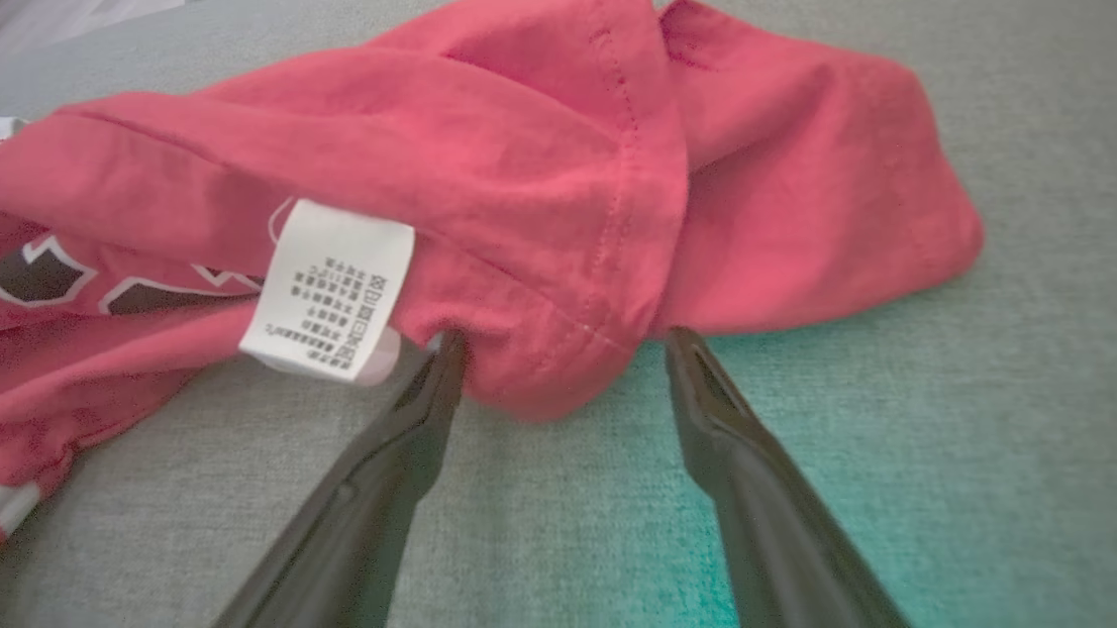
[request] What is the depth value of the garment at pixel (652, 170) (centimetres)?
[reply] Its depth is about 11.4 centimetres.
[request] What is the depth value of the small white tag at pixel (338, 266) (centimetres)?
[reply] Its depth is about 10.1 centimetres.
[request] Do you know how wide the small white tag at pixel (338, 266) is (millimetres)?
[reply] My estimate is 25 millimetres.
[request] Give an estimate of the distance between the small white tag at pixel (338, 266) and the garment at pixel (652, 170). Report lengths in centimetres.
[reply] The distance is about 7.1 centimetres.
